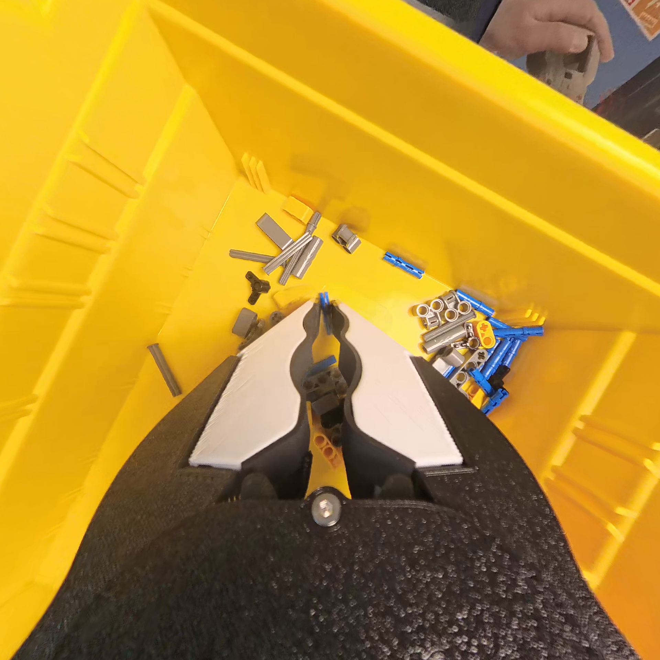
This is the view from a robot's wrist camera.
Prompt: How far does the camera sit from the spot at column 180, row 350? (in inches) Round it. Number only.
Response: 6

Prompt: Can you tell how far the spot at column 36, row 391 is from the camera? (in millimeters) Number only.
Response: 106

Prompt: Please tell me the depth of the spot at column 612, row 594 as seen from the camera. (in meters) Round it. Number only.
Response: 0.08

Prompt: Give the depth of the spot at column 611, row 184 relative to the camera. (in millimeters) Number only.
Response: 61

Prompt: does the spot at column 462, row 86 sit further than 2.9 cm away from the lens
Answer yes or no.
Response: yes

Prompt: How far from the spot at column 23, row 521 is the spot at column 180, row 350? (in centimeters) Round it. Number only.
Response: 10

